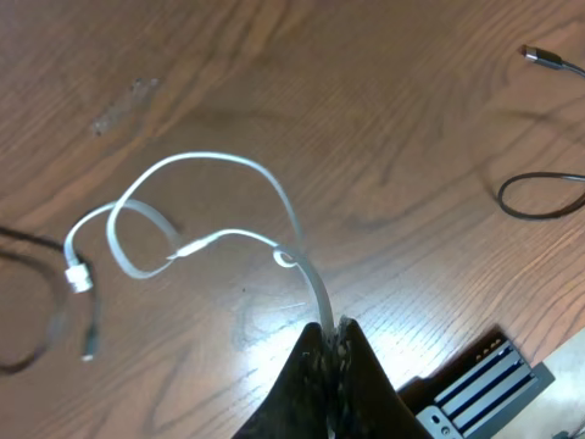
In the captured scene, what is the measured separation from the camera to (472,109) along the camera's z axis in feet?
1.282

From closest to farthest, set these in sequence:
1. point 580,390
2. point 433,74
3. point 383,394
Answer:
point 383,394 → point 433,74 → point 580,390

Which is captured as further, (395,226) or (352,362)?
(395,226)

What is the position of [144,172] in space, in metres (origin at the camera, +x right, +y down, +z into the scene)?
(-0.146, -0.047, 0.404)

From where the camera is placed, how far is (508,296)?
0.413 meters

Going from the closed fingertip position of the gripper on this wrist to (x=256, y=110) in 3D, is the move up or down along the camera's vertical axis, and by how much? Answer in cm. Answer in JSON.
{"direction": "up", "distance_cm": 14.3}

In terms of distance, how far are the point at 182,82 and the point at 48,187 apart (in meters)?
0.169

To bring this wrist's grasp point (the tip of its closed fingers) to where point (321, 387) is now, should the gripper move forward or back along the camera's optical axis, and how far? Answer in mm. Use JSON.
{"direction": "back", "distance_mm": 28}

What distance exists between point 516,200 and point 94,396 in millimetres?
492

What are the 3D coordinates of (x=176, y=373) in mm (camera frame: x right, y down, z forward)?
(-122, 163, 428)

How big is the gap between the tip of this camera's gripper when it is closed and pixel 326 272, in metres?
0.321

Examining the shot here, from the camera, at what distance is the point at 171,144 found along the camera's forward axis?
401 mm

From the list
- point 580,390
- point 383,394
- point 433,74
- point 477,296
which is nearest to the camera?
point 383,394

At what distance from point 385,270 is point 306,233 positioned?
0.303 ft

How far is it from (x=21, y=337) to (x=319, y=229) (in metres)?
0.326

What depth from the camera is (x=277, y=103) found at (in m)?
0.394

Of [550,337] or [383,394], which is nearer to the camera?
[383,394]

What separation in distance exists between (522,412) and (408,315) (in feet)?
4.103

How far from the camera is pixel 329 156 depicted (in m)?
0.399

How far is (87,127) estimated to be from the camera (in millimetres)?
400

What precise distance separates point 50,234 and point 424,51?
418mm

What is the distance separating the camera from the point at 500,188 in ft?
1.310

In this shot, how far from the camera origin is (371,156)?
398 millimetres

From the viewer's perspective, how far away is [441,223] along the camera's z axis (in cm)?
40.5

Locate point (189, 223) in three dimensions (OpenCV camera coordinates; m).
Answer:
(-0.103, 0.004, 0.409)

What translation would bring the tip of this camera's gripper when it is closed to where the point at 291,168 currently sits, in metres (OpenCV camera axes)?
(-0.007, -0.086, 0.307)
